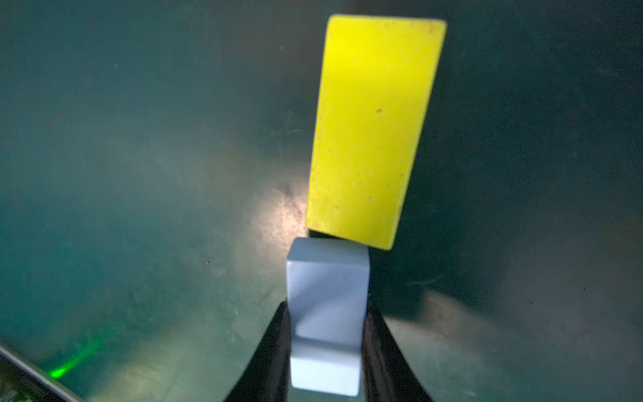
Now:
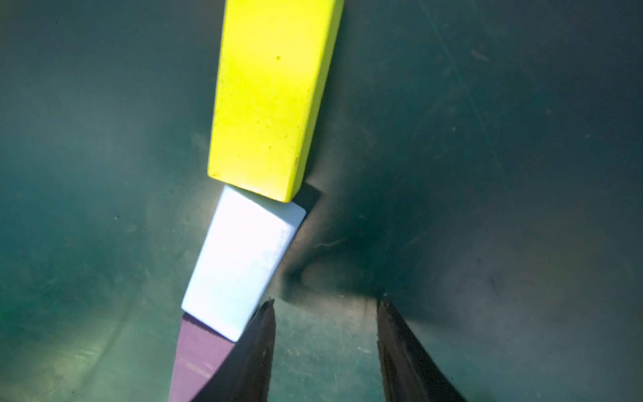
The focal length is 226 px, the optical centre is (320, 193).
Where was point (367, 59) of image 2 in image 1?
[464, 93]
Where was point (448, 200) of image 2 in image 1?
[569, 230]
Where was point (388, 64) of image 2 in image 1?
[490, 95]
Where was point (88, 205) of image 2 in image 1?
[182, 253]
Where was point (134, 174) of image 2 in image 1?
[223, 223]
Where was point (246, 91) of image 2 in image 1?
[345, 145]
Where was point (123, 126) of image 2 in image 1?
[212, 181]
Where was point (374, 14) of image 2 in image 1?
[472, 47]
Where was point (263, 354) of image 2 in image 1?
on the gripper
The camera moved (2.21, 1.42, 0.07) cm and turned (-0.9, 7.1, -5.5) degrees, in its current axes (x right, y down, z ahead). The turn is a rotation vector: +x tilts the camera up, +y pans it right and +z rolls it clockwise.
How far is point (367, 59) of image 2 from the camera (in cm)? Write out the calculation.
Same point in image 1: (464, 93)
Lens distortion: small, but non-square pixels can throw off triangulation
Depth ~ 7.1 cm
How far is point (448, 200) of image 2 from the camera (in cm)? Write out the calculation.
Same point in image 1: (569, 230)
Lens distortion: small
Without the rotation = (569, 230) rotated by (0.9, -7.1, 5.5) degrees = (510, 242)
Shift in x = 510 - 448 = 62 px
Pixels from centre = 510 - 320 = 190 px
Depth = (focal length * move right - pixels from centre * move ahead) / shift = (226 * 2.21 - 190 * 0.07) / 62 = (499.46 - 13.3) / 62 = 486.16 / 62 = 7.8 cm
